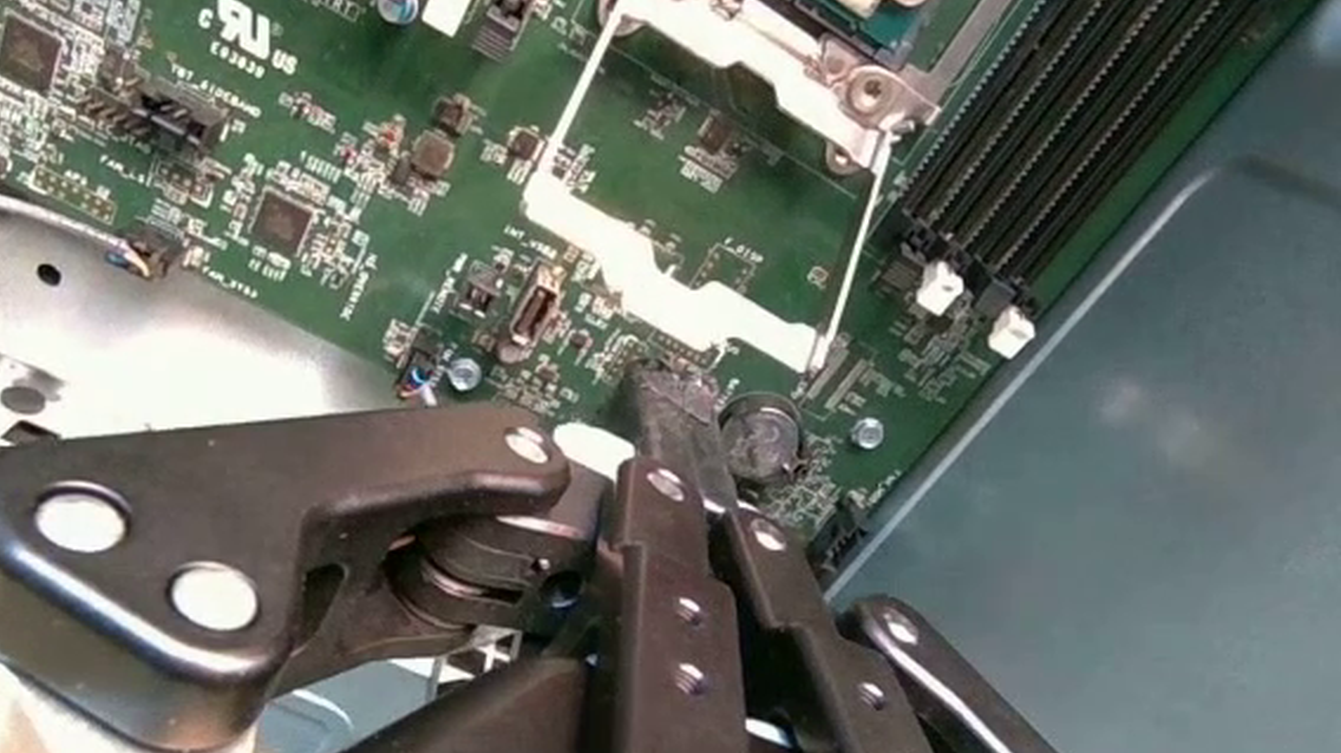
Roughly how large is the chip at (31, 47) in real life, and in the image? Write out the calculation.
Actual size: about 1.2 cm
Edge pixels: (15, 81), (41, 28)
Size in the image = sqrt((41 - 15)^2 + (81 - 28)^2) = 59 px
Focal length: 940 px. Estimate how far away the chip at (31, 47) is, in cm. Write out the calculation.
Distance = focal length * actual size / size in the image = 940 * 1.2 / 59 = 19.1 cm
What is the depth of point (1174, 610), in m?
0.16
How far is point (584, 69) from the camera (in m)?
0.19
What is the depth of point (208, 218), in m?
0.21
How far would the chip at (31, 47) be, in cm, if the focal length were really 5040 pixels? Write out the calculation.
Distance = focal length * actual size / size in the image = 5040 * 1.2 / 59 = 102.5 cm
